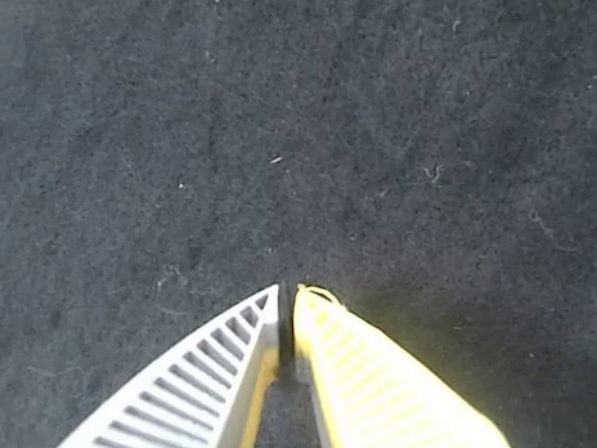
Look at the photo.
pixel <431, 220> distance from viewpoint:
14 cm
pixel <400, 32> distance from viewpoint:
15 cm
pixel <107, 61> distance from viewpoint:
17 cm
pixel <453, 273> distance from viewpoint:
14 cm
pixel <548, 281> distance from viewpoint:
13 cm
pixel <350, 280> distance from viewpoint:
14 cm
